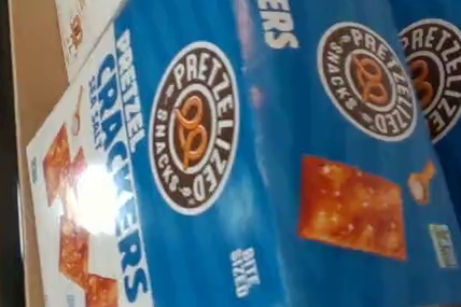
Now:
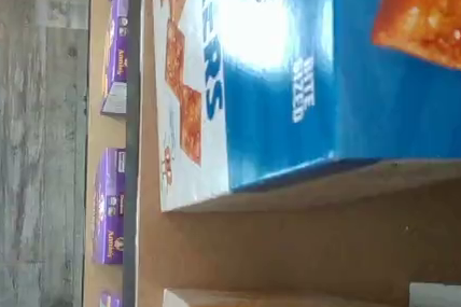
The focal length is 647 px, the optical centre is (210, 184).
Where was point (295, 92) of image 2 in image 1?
[236, 274]
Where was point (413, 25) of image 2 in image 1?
[322, 223]
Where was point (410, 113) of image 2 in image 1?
[333, 283]
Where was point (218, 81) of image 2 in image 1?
[139, 268]
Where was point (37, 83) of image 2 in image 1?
out of view
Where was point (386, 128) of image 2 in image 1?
[320, 295]
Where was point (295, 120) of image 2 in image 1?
[239, 295]
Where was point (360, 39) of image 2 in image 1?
[290, 234]
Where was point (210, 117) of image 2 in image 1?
[131, 300]
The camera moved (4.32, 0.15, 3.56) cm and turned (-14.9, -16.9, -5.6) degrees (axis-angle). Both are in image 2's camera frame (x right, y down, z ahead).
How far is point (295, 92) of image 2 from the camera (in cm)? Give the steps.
In image 1: (236, 274)
Lens distortion: small
With the camera's turn undone = (236, 274) rotated by (14.9, 16.9, 5.6) degrees = (435, 116)
Disparity in x = 435 − 295 = 140 px
Pixels from centre = 435 − 210 = 225 px
Depth = (focal length × move right − pixels from centre × move ahead) / disparity = (647 × 4.32 − 225 × 3.56) / 140 = (2795.04 − 801) / 140 = 1994.04 / 140 = 14.2 cm
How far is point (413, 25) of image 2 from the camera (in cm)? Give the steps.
In image 1: (322, 223)
Lens distortion: small
With the camera's turn undone = (322, 223) rotated by (14.9, 16.9, 5.6) degrees = (544, 70)
Disparity in x = 544 − 413 = 131 px
Pixels from centre = 544 − 210 = 334 px
Depth = (focal length × move right − pixels from centre × move ahead) / disparity = (647 × 4.32 − 334 × 3.56) / 131 = (2795.04 − 1189.04) / 131 = 1606 / 131 = 12.3 cm
